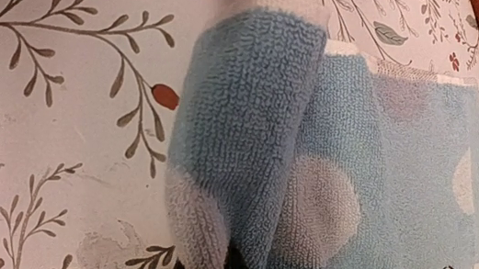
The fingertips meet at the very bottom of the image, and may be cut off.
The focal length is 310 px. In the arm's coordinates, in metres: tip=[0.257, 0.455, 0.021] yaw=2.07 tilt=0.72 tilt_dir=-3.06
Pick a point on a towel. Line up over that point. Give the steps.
Towel: at (325, 159)
Where the gripper would land: (199, 253)
Offset right in the image ≈ 0.048 m
Offset up in the image ≈ 0.033 m
Image right, in the arm's axes = (cos(yaw), sin(yaw)) = (cos(2.07), sin(2.07)) = (-0.479, 0.878)
Image up, in the arm's axes = (-sin(yaw), cos(yaw)) = (-0.878, -0.479)
Move = offset right · image right + offset up · image up = 0.048 · (-0.479, 0.878) + 0.033 · (-0.878, -0.479) = (-0.052, 0.026) m
New position = tip + move = (0.257, 0.455) + (-0.052, 0.026) = (0.205, 0.481) m
Length of the move = √((-0.052)² + 0.026²) = 0.058 m
Already lined up (within 0.02 m)? 0.058 ≥ 0.02, so no
